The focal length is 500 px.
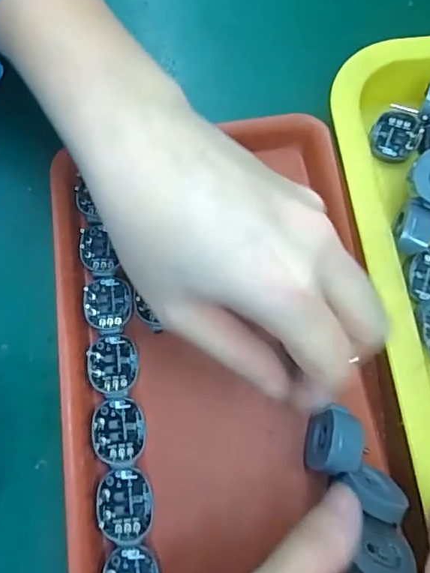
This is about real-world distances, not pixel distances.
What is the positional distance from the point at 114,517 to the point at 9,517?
0.172 feet

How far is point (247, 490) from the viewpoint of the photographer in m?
0.268

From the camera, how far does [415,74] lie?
0.289 m

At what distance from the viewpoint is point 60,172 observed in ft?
0.871

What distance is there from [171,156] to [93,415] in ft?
0.467

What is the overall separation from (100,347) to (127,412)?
3.3 cm

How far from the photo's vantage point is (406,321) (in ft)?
0.813

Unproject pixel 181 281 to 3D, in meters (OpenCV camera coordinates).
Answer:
(-0.013, -0.004, 0.174)

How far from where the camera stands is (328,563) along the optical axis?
0.687 feet

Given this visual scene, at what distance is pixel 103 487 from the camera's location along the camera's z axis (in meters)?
0.247

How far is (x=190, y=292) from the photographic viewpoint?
17.5 centimetres

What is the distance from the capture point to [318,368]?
180 mm

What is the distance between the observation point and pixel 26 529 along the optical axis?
0.819 feet

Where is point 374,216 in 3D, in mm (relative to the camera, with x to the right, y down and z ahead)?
(76, -38, 258)

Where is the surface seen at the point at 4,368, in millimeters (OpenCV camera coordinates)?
(-111, 41, 259)

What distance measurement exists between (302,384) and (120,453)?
0.313 feet
